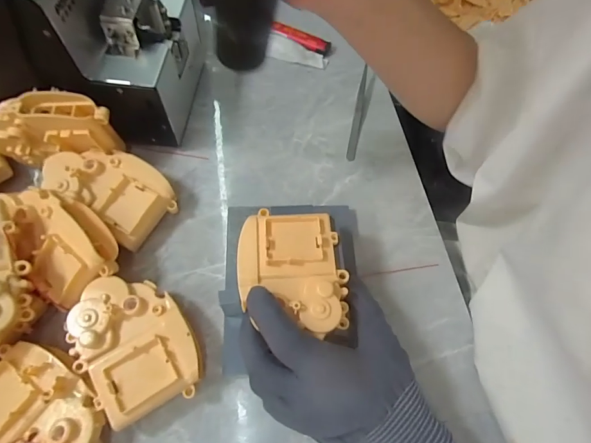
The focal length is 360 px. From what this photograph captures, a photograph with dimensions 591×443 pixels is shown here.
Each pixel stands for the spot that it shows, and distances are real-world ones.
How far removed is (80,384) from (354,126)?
321 millimetres

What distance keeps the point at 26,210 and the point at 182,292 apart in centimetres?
12.9

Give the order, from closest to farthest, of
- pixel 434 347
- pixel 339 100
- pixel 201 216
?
pixel 434 347
pixel 201 216
pixel 339 100

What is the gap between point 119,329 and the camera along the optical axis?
260 millimetres

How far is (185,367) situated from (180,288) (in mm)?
73

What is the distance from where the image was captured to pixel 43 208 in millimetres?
267

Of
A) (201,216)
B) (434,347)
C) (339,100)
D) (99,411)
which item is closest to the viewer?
(99,411)

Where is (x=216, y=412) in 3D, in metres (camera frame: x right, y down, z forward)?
(-0.057, 0.138, 0.263)

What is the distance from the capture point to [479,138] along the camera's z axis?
28.0 cm

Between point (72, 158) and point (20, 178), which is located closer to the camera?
point (72, 158)

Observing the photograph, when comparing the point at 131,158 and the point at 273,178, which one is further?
the point at 273,178

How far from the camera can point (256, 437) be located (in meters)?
0.257

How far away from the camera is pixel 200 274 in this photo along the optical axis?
307mm

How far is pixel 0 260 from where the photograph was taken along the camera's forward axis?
0.790 feet

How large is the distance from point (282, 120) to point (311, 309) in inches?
8.70

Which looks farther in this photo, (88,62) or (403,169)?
(403,169)

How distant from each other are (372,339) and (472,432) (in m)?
0.112

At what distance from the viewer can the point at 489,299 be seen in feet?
0.967

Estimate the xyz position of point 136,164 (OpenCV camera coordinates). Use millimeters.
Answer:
(-137, -49, 313)

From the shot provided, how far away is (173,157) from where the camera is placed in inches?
13.98

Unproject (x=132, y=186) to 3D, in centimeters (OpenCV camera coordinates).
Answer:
(-13.7, -2.9, 30.5)

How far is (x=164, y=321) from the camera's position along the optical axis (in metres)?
0.261

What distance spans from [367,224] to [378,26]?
0.165m
